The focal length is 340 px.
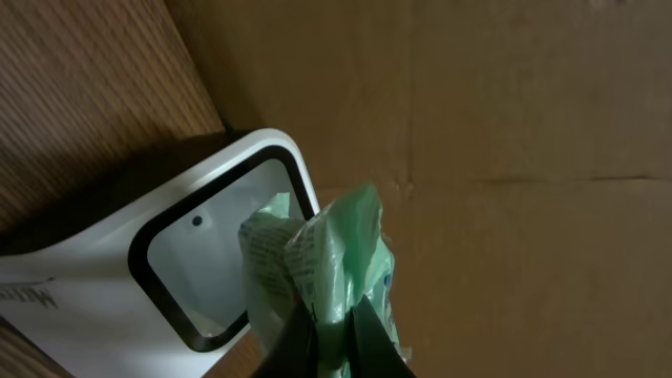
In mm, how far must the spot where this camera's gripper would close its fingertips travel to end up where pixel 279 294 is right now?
19

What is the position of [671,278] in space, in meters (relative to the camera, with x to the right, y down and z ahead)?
(0.216, 0.058, 0.216)

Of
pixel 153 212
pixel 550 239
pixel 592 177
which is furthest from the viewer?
pixel 550 239

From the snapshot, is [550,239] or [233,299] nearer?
[233,299]

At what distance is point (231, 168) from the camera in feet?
0.476

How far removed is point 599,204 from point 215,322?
226mm

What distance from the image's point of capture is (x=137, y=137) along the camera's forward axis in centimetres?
19.1

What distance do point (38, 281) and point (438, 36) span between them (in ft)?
0.662

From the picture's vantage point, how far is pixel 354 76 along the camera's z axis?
213mm

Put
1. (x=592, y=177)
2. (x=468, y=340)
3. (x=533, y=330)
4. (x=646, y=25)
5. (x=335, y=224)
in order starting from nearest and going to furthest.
(x=335, y=224) < (x=646, y=25) < (x=592, y=177) < (x=533, y=330) < (x=468, y=340)

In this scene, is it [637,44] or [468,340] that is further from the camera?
[468,340]

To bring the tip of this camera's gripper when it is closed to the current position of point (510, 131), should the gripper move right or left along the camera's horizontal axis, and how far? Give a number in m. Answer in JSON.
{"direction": "right", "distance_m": 0.104}

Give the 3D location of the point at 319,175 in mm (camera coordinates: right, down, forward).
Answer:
(-11, -9, 273)

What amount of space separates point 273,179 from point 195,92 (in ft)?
0.352

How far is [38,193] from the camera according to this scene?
15.0 cm

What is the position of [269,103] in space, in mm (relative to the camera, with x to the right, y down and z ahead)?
(-46, -61, 248)

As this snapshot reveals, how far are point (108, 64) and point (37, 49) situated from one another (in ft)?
0.100

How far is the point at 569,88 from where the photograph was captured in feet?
0.573

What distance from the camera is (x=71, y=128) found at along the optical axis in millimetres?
162

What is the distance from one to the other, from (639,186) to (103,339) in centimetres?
27.1

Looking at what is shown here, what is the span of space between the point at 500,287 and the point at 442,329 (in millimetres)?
87

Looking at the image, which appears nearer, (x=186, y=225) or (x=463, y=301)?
(x=186, y=225)

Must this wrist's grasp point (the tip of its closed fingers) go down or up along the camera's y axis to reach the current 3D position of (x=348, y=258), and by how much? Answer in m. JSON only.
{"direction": "up", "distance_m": 0.017}

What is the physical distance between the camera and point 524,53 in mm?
173

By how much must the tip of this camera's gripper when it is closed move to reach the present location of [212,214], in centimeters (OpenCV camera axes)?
(-5.2, -2.3, 5.2)

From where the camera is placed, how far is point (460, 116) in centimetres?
20.4

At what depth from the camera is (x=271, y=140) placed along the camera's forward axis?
15.8cm
